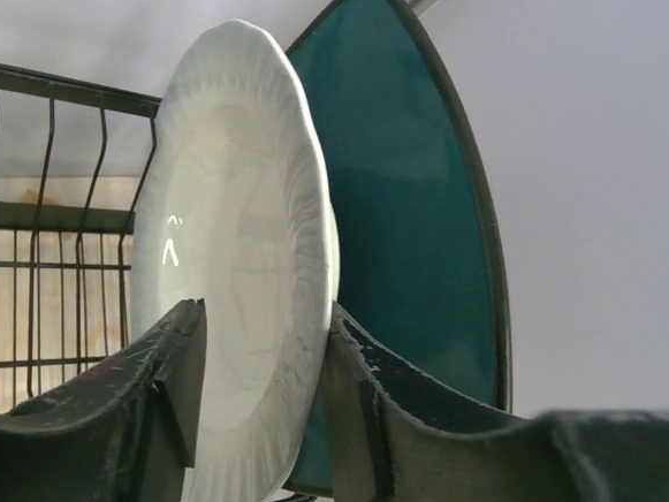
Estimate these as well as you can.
jaw tip to the white round plate at 237,250 distance (inches): 2
